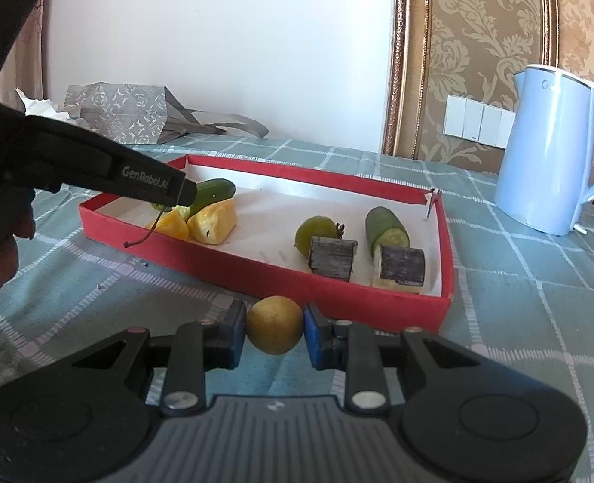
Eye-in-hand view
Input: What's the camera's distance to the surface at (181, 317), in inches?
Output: 7.7
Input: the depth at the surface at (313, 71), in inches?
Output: 27.9
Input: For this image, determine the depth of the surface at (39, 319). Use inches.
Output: 6.5
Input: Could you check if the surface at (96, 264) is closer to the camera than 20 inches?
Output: yes
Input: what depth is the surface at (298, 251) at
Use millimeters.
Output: 271
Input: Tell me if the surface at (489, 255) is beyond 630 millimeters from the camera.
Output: no
